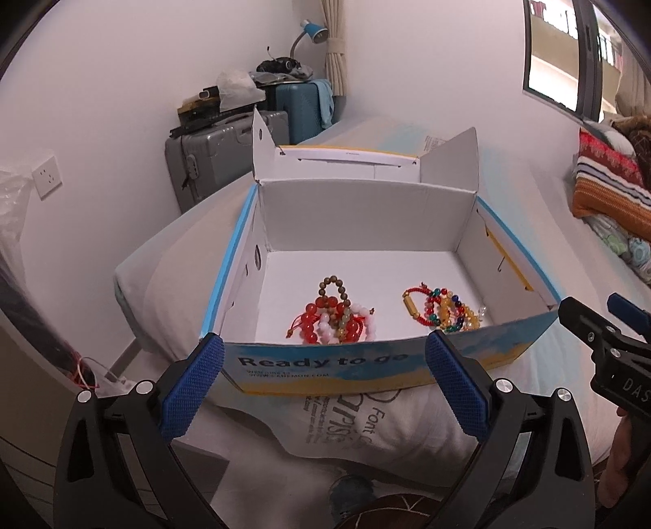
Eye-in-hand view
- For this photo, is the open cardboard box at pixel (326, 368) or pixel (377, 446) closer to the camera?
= open cardboard box at pixel (326, 368)
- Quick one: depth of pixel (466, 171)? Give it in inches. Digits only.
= 13.8
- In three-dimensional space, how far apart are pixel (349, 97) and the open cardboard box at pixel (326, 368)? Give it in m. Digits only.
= 1.424
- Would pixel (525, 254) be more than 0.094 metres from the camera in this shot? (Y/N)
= Y
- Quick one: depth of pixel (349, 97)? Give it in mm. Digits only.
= 1159
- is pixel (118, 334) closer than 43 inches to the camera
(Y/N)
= Y
